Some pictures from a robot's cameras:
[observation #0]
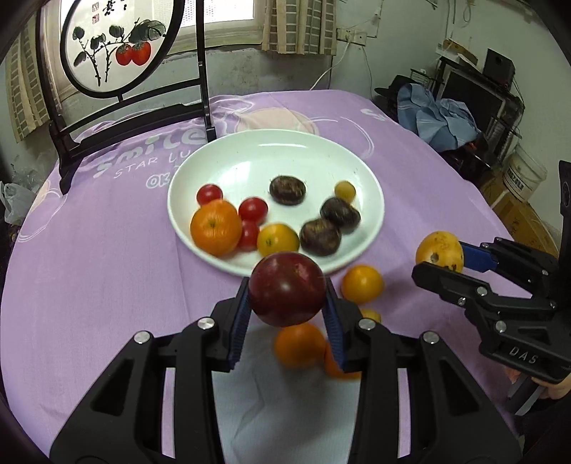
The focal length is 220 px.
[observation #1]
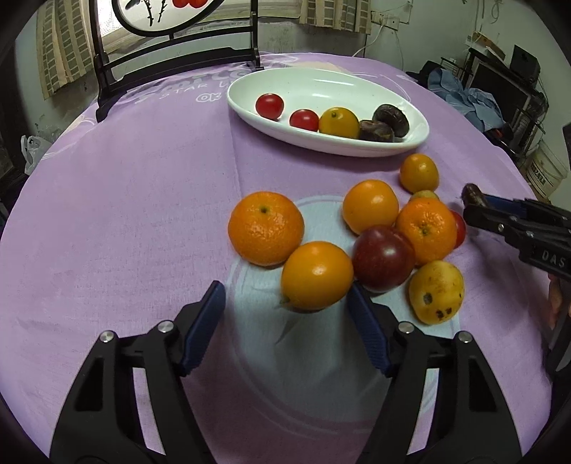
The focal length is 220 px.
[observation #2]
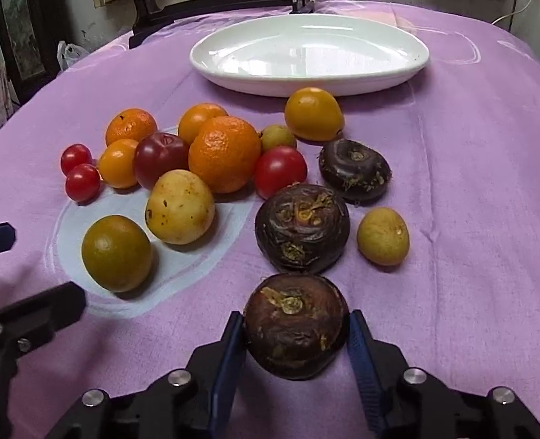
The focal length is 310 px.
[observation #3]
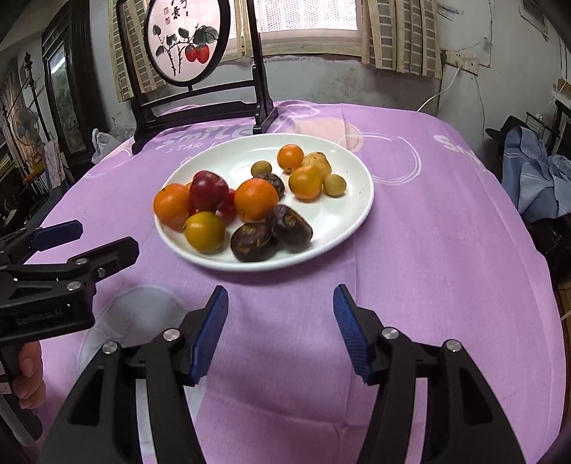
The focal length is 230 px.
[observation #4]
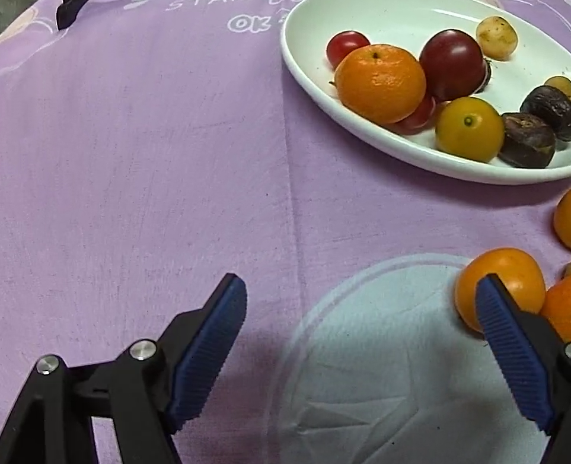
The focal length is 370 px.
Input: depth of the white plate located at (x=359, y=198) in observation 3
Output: 24.0 cm
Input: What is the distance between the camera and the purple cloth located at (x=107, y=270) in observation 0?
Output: 18.5 cm
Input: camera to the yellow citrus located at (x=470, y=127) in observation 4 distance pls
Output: 15.4 cm
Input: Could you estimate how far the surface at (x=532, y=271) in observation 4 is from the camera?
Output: 12.1 cm
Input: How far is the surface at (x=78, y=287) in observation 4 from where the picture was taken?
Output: 16.0 cm
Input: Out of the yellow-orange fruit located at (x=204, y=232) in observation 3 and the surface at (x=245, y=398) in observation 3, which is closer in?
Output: the surface at (x=245, y=398) in observation 3
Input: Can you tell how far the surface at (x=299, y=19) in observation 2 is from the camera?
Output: 36.7 cm
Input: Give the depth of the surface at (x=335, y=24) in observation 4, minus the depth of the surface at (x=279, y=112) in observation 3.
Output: -23.1 cm
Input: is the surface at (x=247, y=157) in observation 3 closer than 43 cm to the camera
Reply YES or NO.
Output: YES
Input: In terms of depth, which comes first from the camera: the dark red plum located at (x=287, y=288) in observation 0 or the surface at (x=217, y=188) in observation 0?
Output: the dark red plum located at (x=287, y=288) in observation 0
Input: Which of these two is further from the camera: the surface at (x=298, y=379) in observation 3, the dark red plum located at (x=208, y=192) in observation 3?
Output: the dark red plum located at (x=208, y=192) in observation 3
